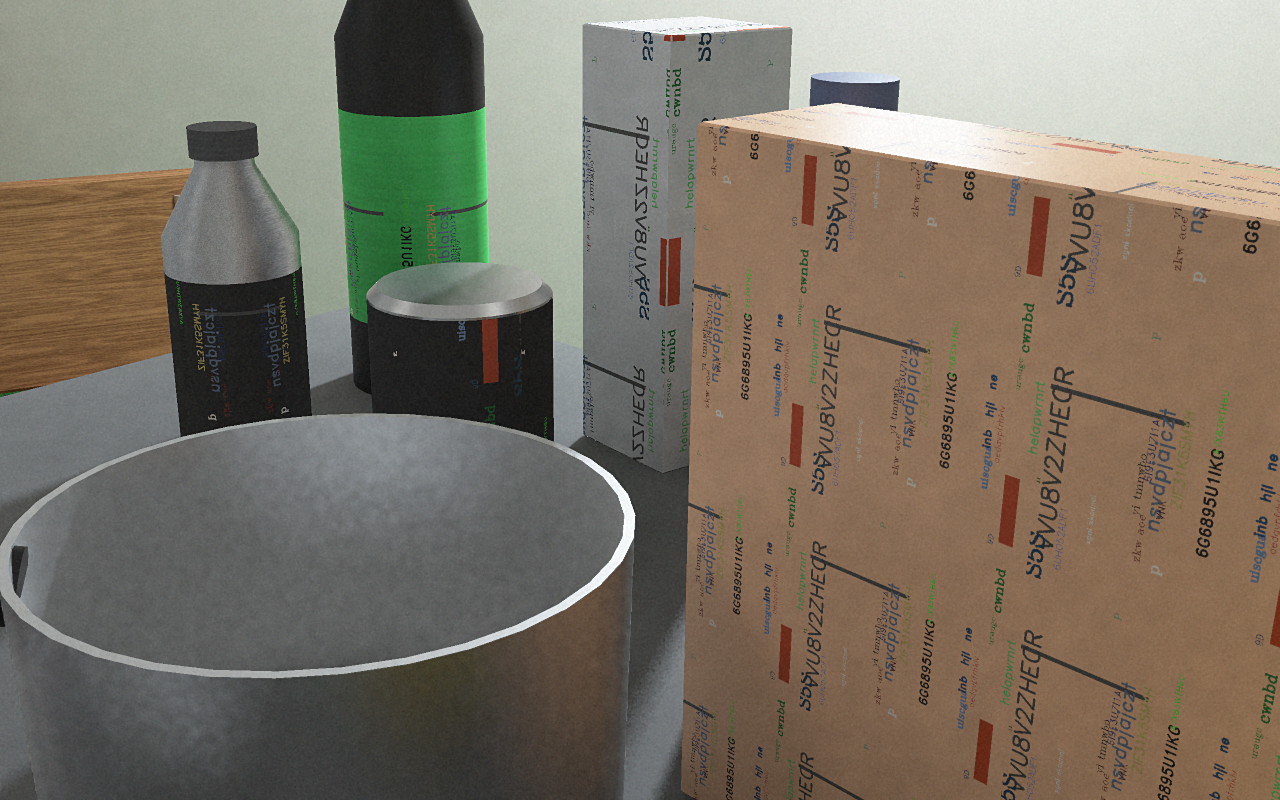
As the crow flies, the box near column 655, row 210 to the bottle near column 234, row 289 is 188 millimeters.
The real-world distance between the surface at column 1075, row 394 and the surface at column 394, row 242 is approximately 493 millimeters.
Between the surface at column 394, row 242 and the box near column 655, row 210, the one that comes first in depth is the box near column 655, row 210.
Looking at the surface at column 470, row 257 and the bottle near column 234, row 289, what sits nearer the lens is the bottle near column 234, row 289.
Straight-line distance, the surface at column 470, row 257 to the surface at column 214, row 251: 166 millimeters.
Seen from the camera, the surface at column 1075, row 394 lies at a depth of 312 millimeters.
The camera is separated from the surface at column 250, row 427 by 470 millimeters.
